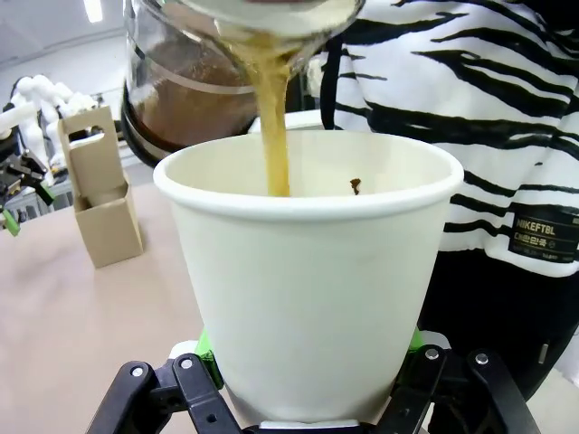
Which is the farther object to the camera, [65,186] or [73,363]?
[65,186]

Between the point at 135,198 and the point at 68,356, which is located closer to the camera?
the point at 68,356

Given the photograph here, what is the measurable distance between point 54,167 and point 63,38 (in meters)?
3.770

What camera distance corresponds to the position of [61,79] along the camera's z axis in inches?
175.78

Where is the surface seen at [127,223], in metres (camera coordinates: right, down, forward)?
(-0.233, 0.000, 0.432)

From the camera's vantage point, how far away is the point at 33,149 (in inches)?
61.34

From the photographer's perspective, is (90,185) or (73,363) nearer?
(73,363)

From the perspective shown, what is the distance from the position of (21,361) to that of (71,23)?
5.381m

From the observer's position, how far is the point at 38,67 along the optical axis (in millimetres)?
4130

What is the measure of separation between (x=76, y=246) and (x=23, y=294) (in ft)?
0.510

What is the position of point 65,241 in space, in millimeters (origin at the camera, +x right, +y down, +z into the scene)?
(-433, 35, 532)

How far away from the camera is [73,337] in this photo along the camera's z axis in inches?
11.45

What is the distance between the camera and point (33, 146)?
154.8 cm

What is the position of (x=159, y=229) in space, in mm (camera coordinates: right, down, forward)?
(-224, 9, 538)

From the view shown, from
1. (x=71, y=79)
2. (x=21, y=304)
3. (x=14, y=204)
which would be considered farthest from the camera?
(x=71, y=79)

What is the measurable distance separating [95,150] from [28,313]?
0.268 m

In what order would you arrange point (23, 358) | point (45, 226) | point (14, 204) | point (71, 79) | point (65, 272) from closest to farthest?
point (23, 358) → point (65, 272) → point (45, 226) → point (14, 204) → point (71, 79)

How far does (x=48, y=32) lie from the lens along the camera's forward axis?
336.9 cm

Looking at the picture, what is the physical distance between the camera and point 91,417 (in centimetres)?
20.2

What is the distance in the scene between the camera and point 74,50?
173.13 inches

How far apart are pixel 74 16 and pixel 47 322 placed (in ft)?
16.859

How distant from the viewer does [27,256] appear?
1.596ft

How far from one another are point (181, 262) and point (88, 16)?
519.6 cm
